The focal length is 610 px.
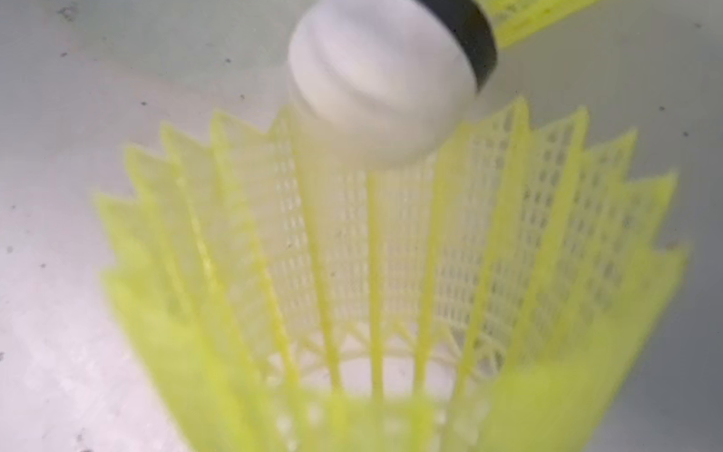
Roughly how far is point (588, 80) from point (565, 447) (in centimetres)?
8.2

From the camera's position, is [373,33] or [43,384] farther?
[43,384]

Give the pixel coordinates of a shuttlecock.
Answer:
[386, 339]

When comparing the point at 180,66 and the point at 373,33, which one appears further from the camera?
the point at 180,66

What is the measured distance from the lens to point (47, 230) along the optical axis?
15.4cm

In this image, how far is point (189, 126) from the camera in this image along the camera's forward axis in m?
0.146

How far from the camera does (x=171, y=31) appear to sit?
14.5 cm

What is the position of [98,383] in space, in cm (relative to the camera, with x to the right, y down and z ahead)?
(-6.4, 3.4, 15.5)

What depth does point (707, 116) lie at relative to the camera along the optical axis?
12.9 centimetres

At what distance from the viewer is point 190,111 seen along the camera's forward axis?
14.6 centimetres

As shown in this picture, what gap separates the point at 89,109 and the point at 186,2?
0.114 feet

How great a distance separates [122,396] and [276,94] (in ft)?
0.253

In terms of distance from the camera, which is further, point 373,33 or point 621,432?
point 621,432

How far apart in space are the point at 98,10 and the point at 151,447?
0.326ft

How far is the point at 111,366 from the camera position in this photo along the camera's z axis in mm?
155

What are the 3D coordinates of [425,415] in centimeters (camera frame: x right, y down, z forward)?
(0.7, 1.8, 6.8)

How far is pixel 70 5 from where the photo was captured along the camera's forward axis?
0.486ft

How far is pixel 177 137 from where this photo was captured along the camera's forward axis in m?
0.143
